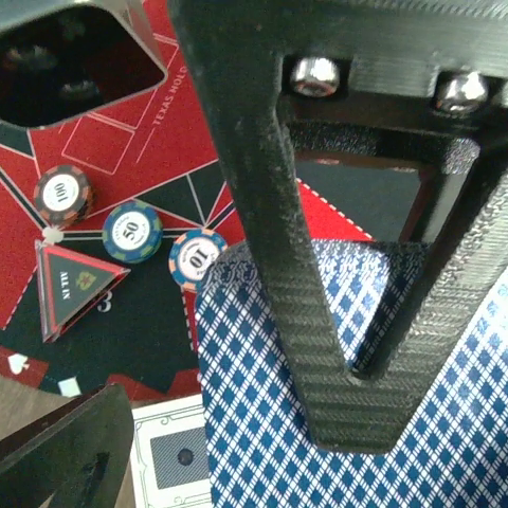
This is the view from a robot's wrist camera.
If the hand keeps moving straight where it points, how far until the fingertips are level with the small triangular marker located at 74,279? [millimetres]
173mm

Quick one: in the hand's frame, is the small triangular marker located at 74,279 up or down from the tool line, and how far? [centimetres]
Down by 5.9cm

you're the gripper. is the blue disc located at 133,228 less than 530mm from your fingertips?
Yes

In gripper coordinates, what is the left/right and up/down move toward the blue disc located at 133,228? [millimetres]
Left by 121mm, down by 26mm

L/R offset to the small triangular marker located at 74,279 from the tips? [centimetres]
Left by 16.3cm

